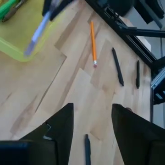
Does the hand have to go higher or lower in its camera image to point at the box seen at <1, 32>? -> Up.
If I wanted my jaws lined up with the box seen at <1, 32>, how far would I slide sideways? -> 16.7 cm left.
How far does the box seen at <1, 32> lie from the point of view of this shot? -> 29.2 cm.
